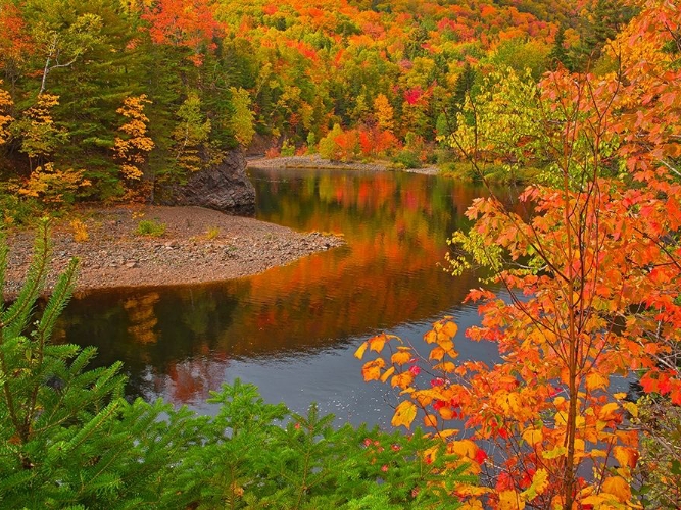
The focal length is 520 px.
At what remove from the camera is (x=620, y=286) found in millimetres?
4398

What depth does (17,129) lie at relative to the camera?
74.7 feet

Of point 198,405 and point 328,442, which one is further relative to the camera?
point 198,405

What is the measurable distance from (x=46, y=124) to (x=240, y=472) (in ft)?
80.5

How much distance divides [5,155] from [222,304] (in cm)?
1527

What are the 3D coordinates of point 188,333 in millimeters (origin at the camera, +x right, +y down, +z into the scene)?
(-4617, 2370, 15704)

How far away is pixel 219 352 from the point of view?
1450 cm

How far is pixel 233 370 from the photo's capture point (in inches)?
528

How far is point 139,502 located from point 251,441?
859 mm

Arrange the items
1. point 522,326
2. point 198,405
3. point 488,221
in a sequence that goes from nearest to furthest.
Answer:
point 488,221
point 522,326
point 198,405

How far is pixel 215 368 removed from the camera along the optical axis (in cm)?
1355

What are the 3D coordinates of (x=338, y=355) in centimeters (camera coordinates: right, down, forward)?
(-6, 281, 1448)

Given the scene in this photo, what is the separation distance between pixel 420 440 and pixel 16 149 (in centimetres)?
2827

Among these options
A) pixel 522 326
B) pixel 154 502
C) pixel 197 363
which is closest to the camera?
pixel 154 502

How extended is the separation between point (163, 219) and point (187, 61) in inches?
489

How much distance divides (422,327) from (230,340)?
585cm

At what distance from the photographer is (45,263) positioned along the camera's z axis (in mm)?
2129

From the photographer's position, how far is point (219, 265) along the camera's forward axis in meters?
21.9

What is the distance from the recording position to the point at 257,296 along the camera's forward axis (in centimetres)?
1877

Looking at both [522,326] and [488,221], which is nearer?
[488,221]

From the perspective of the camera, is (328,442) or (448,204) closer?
(328,442)

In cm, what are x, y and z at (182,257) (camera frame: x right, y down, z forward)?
(-687, 11, 2245)

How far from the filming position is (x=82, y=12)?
85.7 feet
